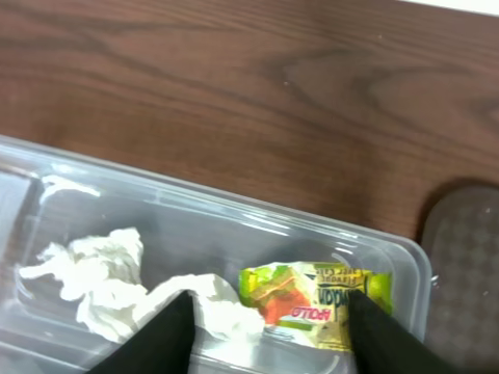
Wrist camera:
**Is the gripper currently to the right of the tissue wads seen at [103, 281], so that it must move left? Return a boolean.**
true

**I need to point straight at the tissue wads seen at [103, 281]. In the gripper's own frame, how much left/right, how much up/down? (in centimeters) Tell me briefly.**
Move 11.9 cm to the left and 9.6 cm down.

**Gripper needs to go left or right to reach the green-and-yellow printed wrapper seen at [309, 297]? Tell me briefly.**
Right, judging by the image.

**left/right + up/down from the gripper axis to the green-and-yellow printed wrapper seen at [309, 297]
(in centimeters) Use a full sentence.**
It's 2.9 cm to the right and 9.9 cm down in the gripper's frame.

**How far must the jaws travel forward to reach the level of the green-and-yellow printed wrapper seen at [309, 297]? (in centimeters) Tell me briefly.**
Close to 10.5 cm.

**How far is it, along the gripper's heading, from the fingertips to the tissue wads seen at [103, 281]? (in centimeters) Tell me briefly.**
That'd be 11.8 cm.

